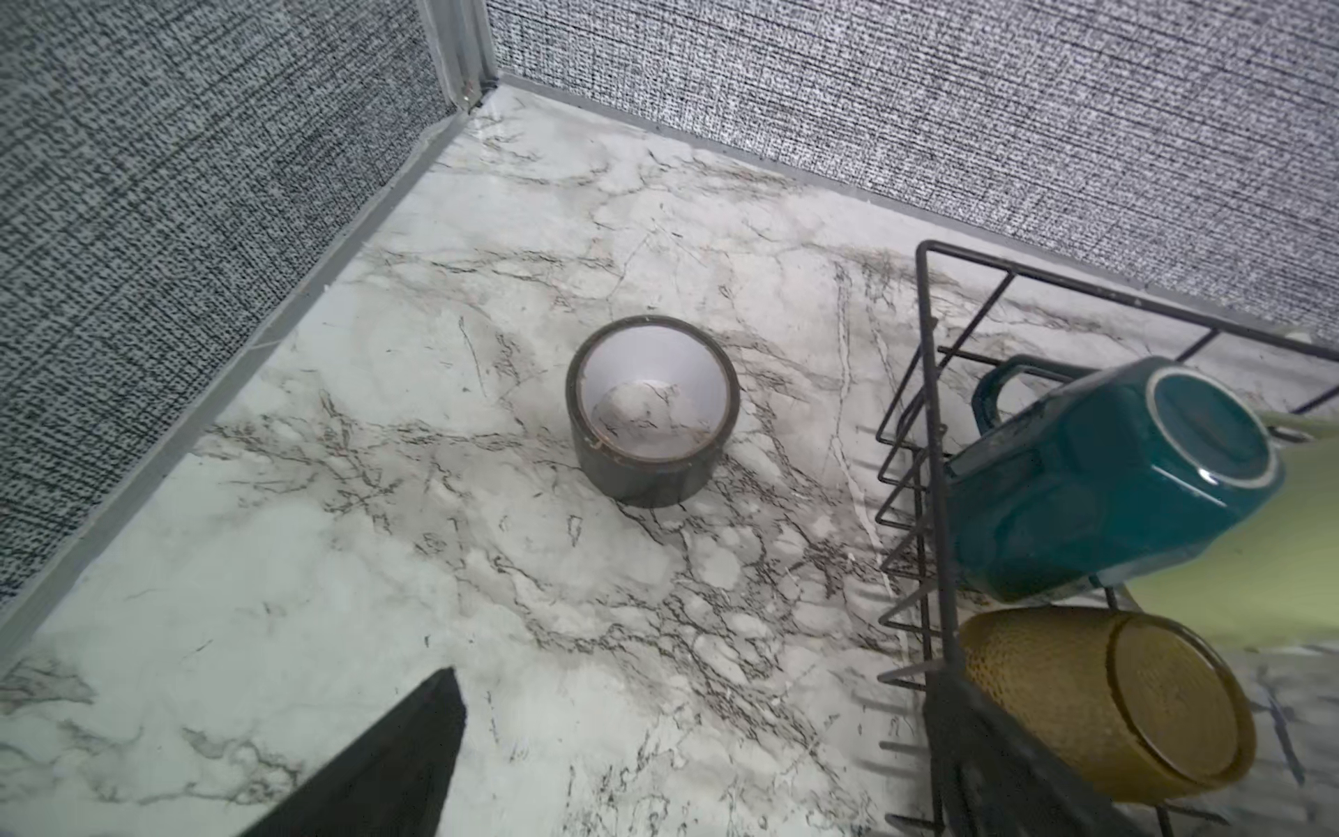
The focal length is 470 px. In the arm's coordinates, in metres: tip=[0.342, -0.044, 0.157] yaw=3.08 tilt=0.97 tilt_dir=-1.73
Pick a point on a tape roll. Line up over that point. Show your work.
Tape roll: at (652, 408)
Where the gripper would land: (640, 703)
Error right in the picture ≈ 0.000 m
Error up in the picture ≈ 0.155 m
Picture right, in the arm's axes = (cos(yaw), sin(yaw)) = (cos(3.08), sin(3.08)) = (-0.998, 0.062)
Picture up, in the arm's axes = (-sin(yaw), cos(yaw)) = (-0.062, -0.998)
Move = error right × picture right + error up × picture up = 0.000 × (-0.998, 0.062) + 0.155 × (-0.062, -0.998) = (-0.010, -0.155) m
Target = tip + move = (0.342, -0.044) + (-0.010, -0.155) = (0.332, -0.199) m
Length of the move = √((-0.010)² + (-0.155)²) = 0.155 m
Lined up before moving (within 0.02 m)? 0.155 ≥ 0.02, so no
